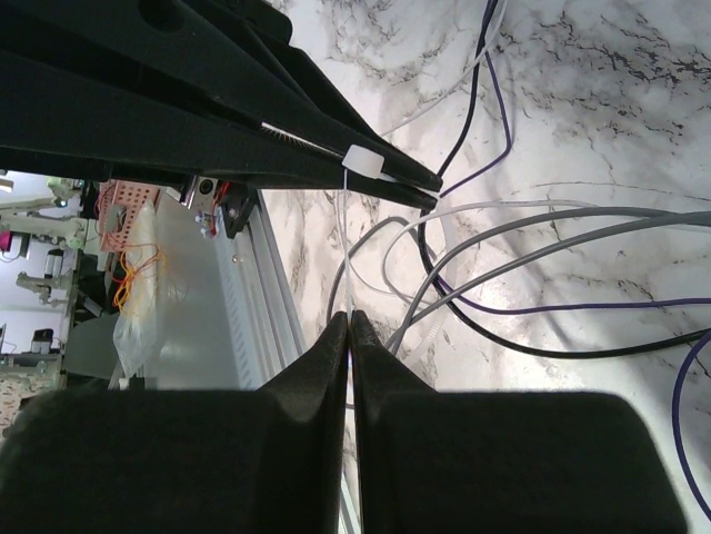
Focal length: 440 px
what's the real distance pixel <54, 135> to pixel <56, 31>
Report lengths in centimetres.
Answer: 2.2cm
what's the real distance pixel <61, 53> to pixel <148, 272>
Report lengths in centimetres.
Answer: 74.1cm
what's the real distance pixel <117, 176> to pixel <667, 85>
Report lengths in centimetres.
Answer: 19.8cm
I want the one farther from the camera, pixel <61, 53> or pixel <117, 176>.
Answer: pixel <117, 176>
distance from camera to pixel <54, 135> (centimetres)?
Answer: 9.8cm
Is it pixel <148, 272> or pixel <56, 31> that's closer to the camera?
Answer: pixel <56, 31>
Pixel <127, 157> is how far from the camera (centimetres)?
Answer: 10.6cm
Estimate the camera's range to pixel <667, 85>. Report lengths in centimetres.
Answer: 15.7cm
